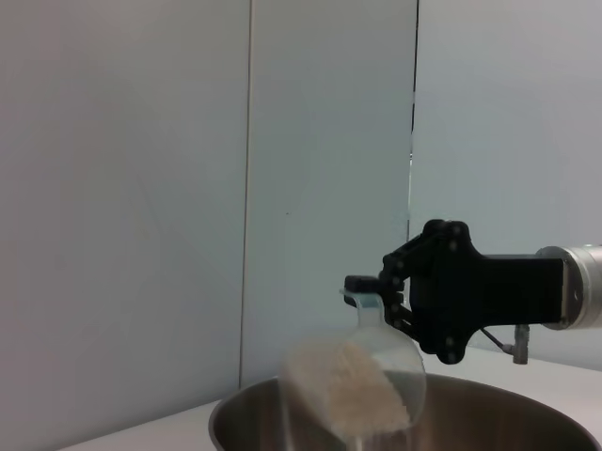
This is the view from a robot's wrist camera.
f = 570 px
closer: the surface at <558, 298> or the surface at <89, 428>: The surface at <558, 298>.
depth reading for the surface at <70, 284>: 19.6 inches.
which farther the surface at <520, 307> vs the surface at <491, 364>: The surface at <491, 364>.
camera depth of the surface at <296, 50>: 27.8 inches.
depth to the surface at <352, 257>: 32.7 inches.
